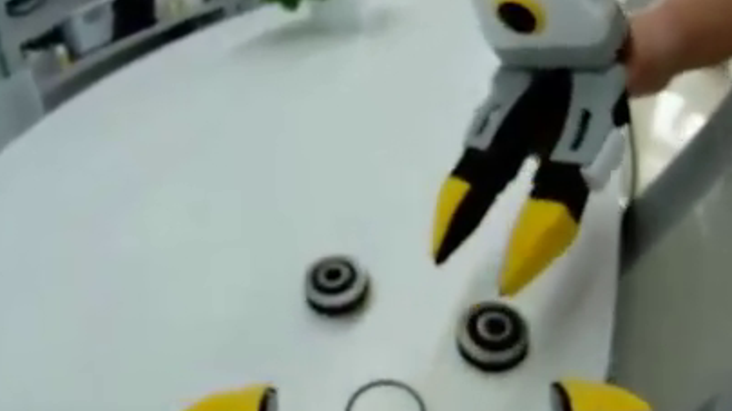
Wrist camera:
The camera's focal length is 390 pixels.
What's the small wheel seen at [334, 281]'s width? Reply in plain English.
4.1 centimetres
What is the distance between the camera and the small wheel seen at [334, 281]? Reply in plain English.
24.4 centimetres, roughly.
